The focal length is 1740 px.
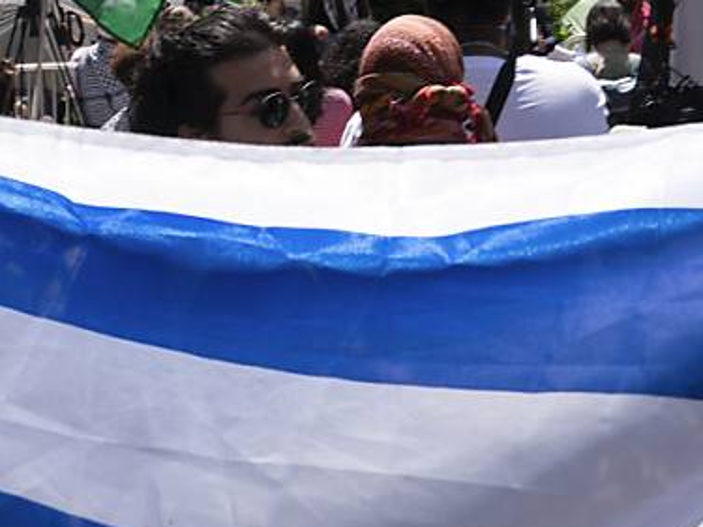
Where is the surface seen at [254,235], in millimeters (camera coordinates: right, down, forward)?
(-127, -37, 2283)

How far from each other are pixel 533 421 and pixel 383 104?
161 centimetres

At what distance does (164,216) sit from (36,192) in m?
0.19

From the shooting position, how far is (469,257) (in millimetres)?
2188

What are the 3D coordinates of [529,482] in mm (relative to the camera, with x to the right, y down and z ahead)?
(201, 251, 2055)

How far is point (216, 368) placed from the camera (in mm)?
2211

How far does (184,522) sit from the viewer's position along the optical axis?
2.15 metres

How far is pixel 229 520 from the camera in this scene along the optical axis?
214 centimetres

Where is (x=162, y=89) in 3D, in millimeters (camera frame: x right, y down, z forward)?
(-427, -395, 3921)

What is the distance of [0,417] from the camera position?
7.37 ft

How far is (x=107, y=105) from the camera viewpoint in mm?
8973

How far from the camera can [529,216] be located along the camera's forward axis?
86.9 inches

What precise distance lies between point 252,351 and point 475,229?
318 mm

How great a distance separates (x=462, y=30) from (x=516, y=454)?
3017 millimetres

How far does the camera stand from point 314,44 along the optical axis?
788cm

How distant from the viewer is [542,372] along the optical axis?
209 cm

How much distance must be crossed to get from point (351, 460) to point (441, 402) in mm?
128

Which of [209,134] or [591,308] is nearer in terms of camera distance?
[591,308]

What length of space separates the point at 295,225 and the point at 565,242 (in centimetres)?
35
